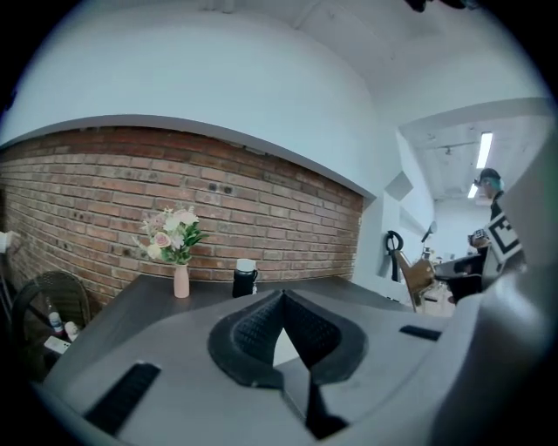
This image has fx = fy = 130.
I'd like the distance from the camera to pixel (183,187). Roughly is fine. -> 495mm, roughly.
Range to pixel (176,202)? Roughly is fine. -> That's 486mm.
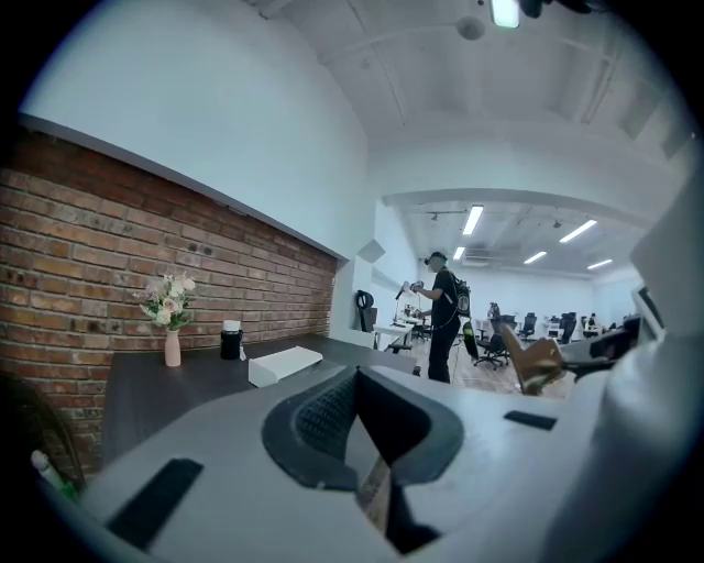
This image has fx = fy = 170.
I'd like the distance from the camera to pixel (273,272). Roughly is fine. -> 941mm, roughly.
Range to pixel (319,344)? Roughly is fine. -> That's 1012mm.
